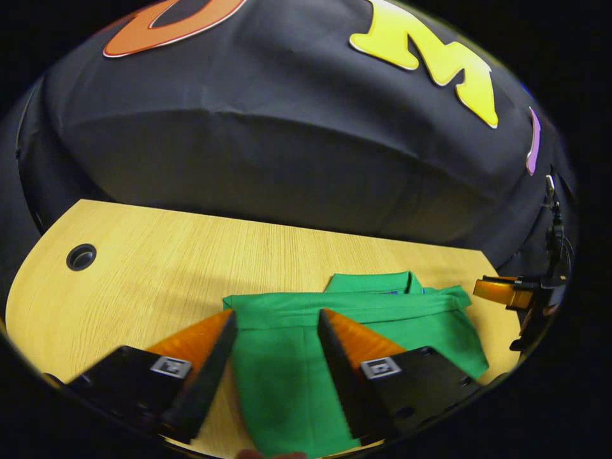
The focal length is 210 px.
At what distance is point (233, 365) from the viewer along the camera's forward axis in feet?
0.42

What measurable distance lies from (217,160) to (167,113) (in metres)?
0.11

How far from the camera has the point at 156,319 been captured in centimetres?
13.4

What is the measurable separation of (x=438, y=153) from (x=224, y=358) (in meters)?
0.38

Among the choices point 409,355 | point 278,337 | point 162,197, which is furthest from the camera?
point 162,197

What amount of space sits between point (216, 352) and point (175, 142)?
275 millimetres

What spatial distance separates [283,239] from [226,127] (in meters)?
0.19

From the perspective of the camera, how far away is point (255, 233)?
0.929 ft

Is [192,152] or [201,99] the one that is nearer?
[201,99]

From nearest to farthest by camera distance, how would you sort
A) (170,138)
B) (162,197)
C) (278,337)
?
1. (278,337)
2. (170,138)
3. (162,197)

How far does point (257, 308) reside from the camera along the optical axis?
184mm

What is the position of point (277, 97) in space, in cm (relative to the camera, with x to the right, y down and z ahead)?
(-2.8, -18.0, 19.5)

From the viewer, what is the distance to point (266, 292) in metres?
0.21

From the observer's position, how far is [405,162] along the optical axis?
264 millimetres

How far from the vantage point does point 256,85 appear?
181 millimetres

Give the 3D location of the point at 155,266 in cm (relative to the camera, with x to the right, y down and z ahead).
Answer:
(-17.0, 4.9, 18.3)

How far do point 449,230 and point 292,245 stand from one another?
1.230 feet

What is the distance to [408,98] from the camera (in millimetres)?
196

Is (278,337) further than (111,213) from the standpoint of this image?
No

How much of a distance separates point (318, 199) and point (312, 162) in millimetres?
65

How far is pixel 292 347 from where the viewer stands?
0.525ft

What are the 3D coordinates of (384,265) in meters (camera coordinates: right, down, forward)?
(0.125, 0.063, 0.301)
